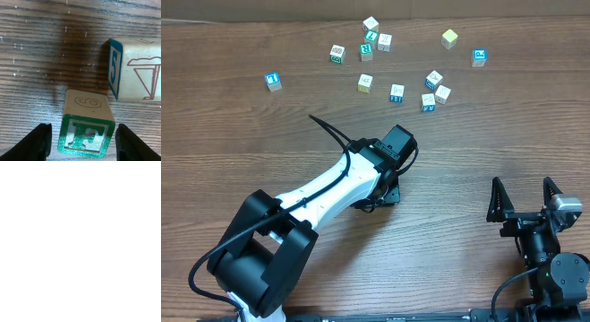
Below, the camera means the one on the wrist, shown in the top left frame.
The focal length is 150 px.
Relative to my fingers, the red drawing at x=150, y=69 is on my right.
